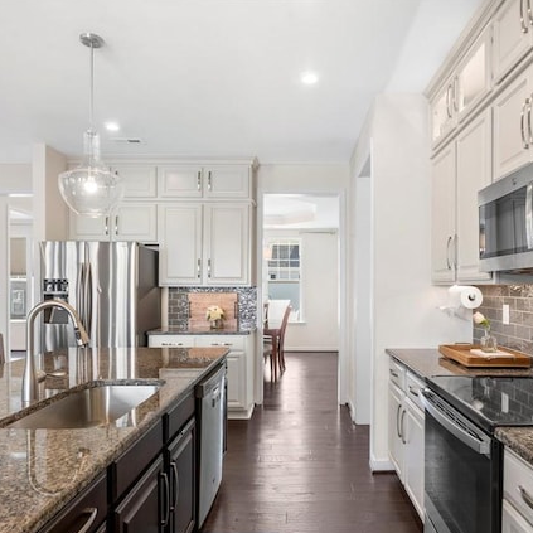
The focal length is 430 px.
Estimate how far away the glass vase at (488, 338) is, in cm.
245.3
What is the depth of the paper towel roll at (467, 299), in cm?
254.5
